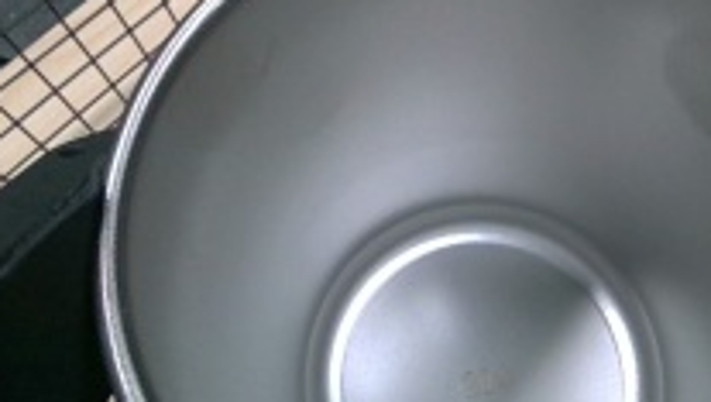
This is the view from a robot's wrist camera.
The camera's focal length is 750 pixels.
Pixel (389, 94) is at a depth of 10.7 cm.
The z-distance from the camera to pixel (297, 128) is 10.2 cm.
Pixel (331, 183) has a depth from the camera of 11.0 cm.
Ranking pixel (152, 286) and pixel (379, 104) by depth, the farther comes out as pixel (379, 104).
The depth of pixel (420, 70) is 10.6 cm.
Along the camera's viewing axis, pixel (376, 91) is 10.6 cm out.
